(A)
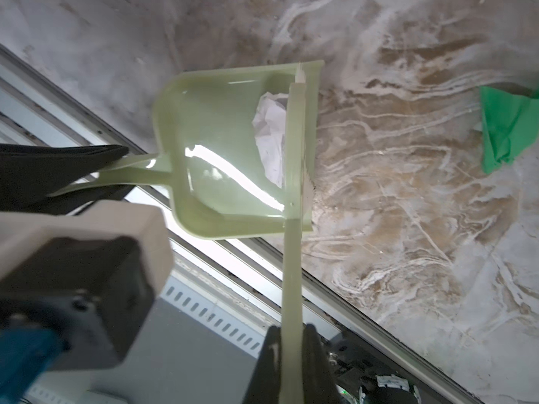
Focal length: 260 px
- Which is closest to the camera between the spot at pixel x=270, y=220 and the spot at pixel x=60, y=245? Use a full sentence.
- Of the spot at pixel x=60, y=245 and the spot at pixel x=270, y=220, the one nearer the lens is the spot at pixel x=60, y=245.
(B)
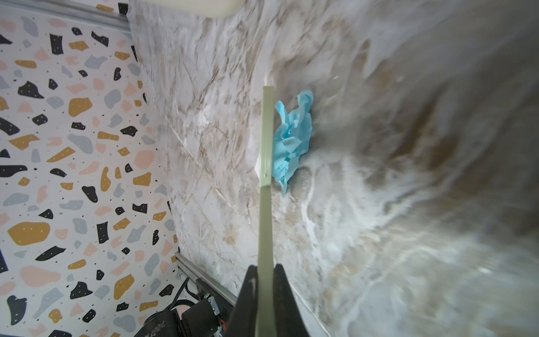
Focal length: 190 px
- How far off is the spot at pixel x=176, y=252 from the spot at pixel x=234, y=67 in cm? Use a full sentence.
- The distance separating the spot at pixel x=234, y=67 and the spot at pixel x=176, y=252 is roughly 63.5 centimeters.
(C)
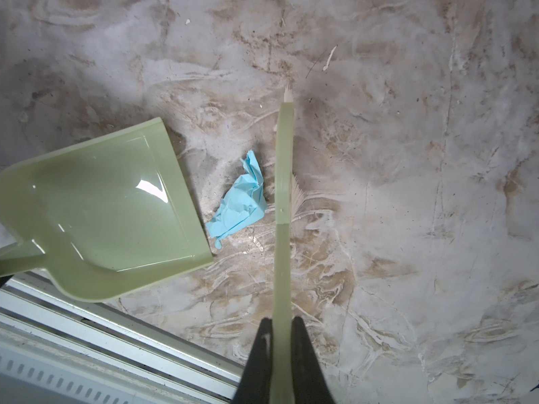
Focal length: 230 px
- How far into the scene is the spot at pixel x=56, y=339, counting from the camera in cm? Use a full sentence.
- Judging by eye, the spot at pixel x=56, y=339 is 26.7 centimeters from the camera.
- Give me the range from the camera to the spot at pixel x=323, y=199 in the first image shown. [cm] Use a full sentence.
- From where the picture was taken, the spot at pixel x=323, y=199 in the first image shown is about 22.3 centimeters away.
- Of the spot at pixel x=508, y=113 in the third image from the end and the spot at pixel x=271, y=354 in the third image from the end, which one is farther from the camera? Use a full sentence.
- Comparing the spot at pixel x=271, y=354 in the third image from the end with the spot at pixel x=508, y=113 in the third image from the end, the object at greater depth is the spot at pixel x=508, y=113 in the third image from the end.
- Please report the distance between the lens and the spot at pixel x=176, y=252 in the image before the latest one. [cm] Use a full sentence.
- The scene depth at the spot at pixel x=176, y=252 in the image before the latest one is 65.1 centimeters.
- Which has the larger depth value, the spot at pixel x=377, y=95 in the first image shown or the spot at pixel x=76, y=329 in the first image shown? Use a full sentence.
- Of the spot at pixel x=377, y=95 in the first image shown and the spot at pixel x=76, y=329 in the first image shown, the more remote from the camera is the spot at pixel x=377, y=95 in the first image shown.
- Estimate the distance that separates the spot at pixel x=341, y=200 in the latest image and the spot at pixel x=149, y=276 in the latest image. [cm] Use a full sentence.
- The real-world distance between the spot at pixel x=341, y=200 in the latest image and the spot at pixel x=149, y=276 in the latest image is approximately 19.7 centimeters.
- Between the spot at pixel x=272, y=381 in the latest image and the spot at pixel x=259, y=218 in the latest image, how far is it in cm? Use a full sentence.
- Going straight from the spot at pixel x=259, y=218 in the latest image to the spot at pixel x=272, y=381 in the latest image covers 13.7 centimeters.
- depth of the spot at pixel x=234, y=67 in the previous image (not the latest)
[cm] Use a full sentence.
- Looking through the camera, the spot at pixel x=234, y=67 in the previous image (not the latest) is about 22.4 centimeters away.
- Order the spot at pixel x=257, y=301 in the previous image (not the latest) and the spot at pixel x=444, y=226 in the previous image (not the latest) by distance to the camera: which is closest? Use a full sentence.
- The nearer to the camera, of the spot at pixel x=257, y=301 in the previous image (not the latest) and the spot at pixel x=444, y=226 in the previous image (not the latest), is the spot at pixel x=257, y=301 in the previous image (not the latest).
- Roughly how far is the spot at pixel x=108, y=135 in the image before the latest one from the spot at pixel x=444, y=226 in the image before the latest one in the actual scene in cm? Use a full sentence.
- The 3D distance between the spot at pixel x=108, y=135 in the image before the latest one and the spot at pixel x=444, y=226 in the image before the latest one comes to 75.1 centimeters.
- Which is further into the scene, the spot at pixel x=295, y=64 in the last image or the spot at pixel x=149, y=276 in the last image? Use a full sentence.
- Of the spot at pixel x=295, y=64 in the last image and the spot at pixel x=149, y=276 in the last image, the more remote from the camera is the spot at pixel x=149, y=276 in the last image.
